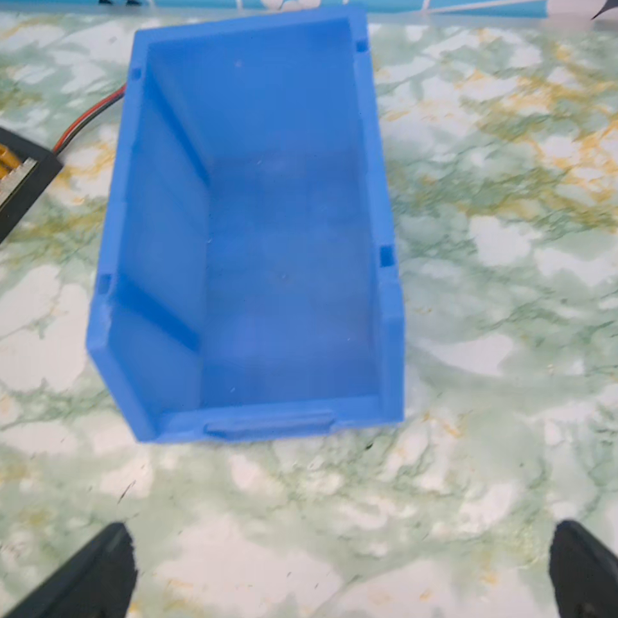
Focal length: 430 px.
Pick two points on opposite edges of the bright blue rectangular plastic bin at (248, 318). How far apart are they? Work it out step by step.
Actual size ≈ 15.4 cm
Edges: (100, 247), (390, 213)
Size in pixels = √((390 - 100)² + (247 - 213)²) = 292 px
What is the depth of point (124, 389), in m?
0.22
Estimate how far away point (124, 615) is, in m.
0.10
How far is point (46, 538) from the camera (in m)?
0.28
